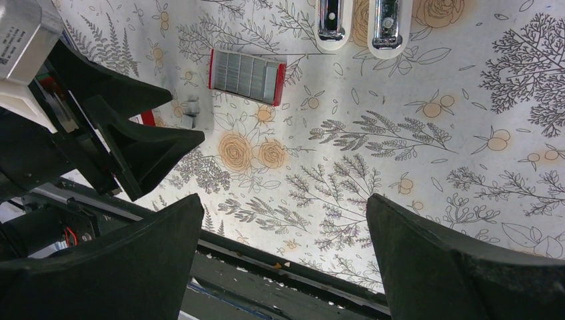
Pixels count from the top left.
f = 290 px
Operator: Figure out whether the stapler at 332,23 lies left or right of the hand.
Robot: right
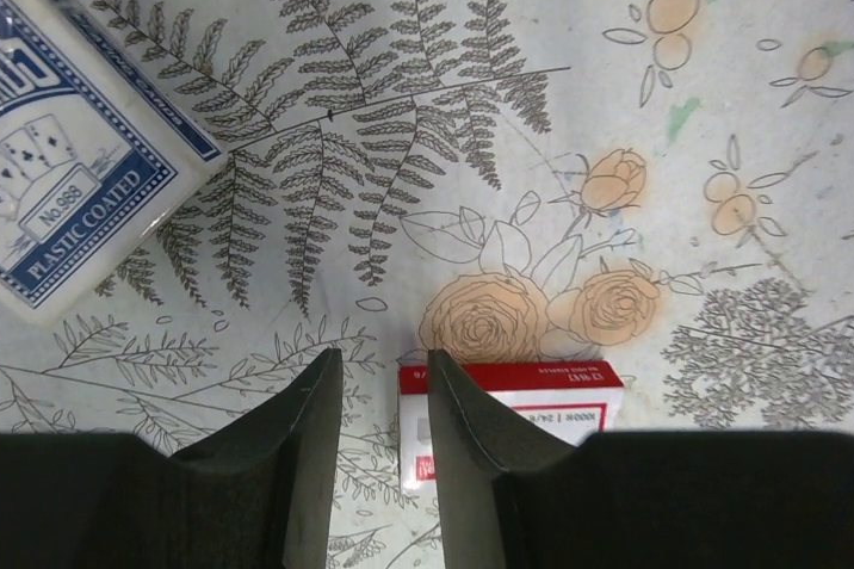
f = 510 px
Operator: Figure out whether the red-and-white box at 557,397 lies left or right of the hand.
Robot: right
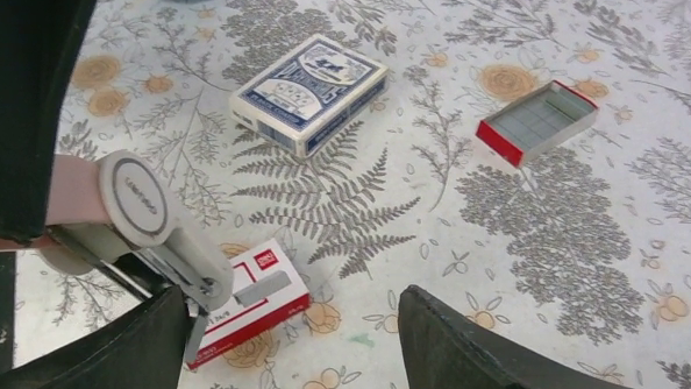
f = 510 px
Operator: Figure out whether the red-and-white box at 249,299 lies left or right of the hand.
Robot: left
